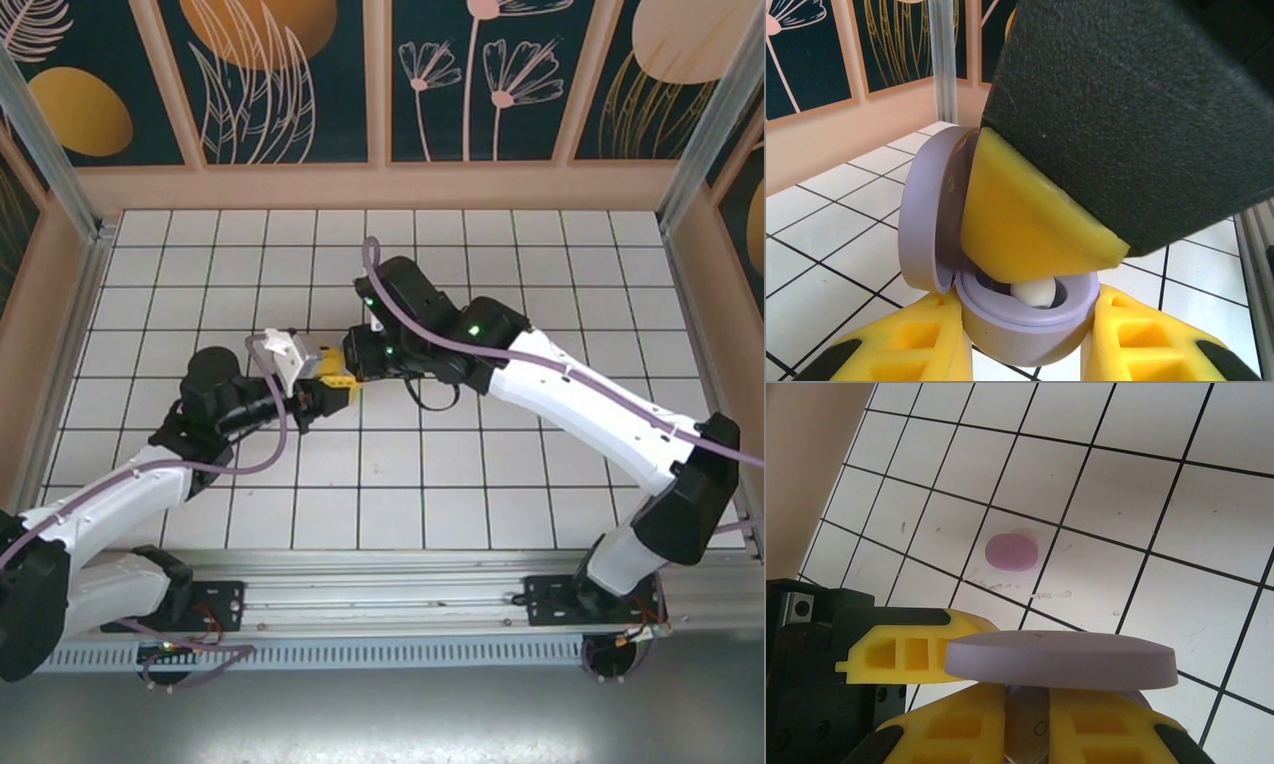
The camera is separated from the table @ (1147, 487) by 32.8 cm.
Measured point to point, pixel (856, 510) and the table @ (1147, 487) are 42.9 cm apart.
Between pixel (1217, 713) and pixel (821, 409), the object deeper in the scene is pixel (821, 409).
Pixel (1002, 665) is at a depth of 6.8 cm.
